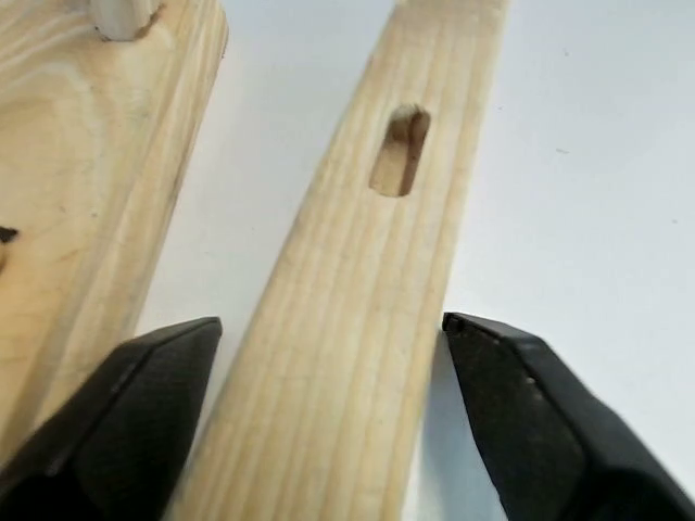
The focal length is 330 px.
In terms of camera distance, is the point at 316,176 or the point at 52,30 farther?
the point at 52,30

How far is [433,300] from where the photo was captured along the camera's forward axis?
0.264 feet

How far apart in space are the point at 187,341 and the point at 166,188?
0.064 m

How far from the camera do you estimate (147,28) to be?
13.1 centimetres

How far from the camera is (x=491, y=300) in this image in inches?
4.23

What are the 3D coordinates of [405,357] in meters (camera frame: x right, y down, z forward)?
(0.014, 0.017, 0.076)

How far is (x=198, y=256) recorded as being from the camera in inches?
4.51

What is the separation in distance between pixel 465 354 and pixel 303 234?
0.053 meters

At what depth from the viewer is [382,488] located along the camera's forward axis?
0.212 ft

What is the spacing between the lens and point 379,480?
6.5 cm

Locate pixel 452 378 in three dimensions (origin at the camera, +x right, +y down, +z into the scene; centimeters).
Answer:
(3.1, 2.8, 9.7)

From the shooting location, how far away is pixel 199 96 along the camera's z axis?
0.137 meters

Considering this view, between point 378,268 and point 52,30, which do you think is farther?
point 52,30

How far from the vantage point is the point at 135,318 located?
0.100 m

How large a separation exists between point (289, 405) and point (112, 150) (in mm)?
99

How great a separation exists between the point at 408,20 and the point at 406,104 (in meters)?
0.045

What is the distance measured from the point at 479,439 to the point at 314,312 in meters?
0.050

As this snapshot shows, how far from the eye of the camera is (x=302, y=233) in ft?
0.287

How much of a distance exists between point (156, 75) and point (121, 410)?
11.9 centimetres

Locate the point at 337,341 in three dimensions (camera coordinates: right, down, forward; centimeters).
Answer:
(-0.2, 1.4, 7.7)

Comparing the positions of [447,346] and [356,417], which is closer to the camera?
[356,417]
